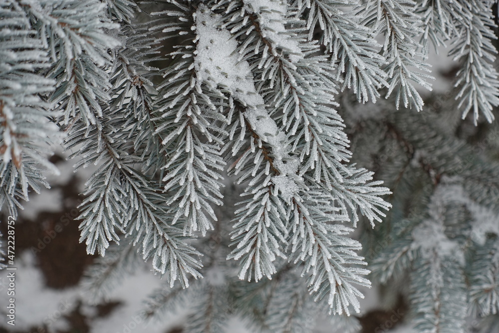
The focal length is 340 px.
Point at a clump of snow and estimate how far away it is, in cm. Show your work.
Position in the image: (243, 91)
Endpoints: (195, 13), (297, 190)
Size in the image = √((297 − 195)² + (190 − 13)²) = 204 px
Actual size ≈ 15.0 cm
Distance = focal length × actual size ÷ size in the image = 340 × 15.0 ÷ 204 = 25.0 cm
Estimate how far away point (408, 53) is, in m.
0.278
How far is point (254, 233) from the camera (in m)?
0.261
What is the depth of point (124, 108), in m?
0.273
